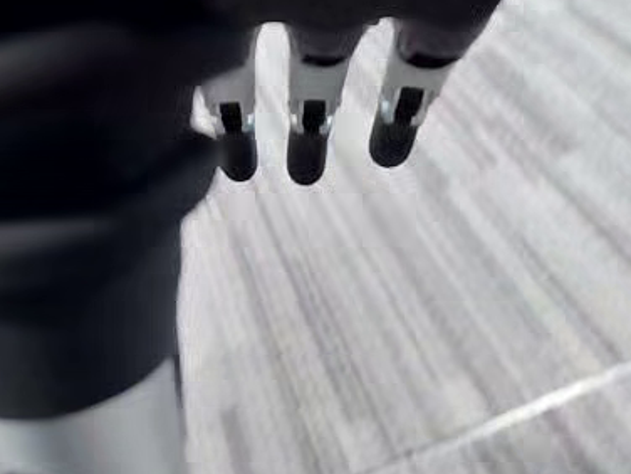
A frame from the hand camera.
How much further from the lens than point (x=244, y=133) is point (x=378, y=143) (centimetres)?
Answer: 6.3 cm.
How far away from the viewer does point (x=175, y=395) sit (centimetres)?
Answer: 6.0 cm.
Between point (x=324, y=14) and point (x=304, y=52), which is further from where the shot was taken?
Answer: Point (x=304, y=52).
